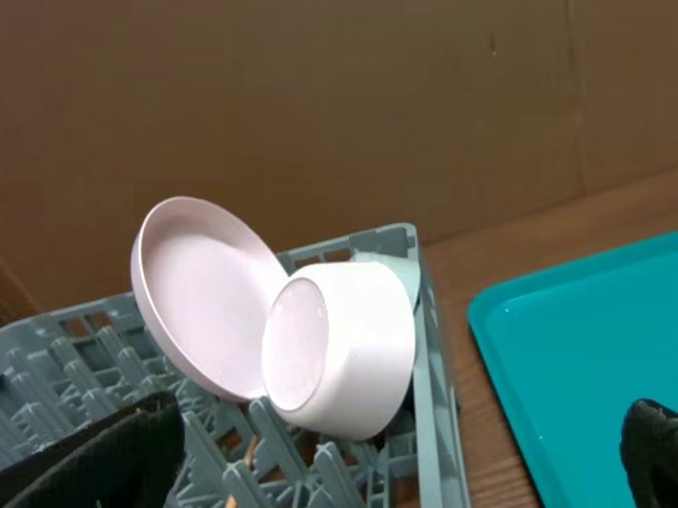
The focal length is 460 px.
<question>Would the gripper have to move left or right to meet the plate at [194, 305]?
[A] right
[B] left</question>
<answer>[B] left</answer>
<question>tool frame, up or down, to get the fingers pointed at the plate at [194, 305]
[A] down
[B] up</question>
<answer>[A] down</answer>
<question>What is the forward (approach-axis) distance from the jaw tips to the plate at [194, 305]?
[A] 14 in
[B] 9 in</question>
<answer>[B] 9 in</answer>
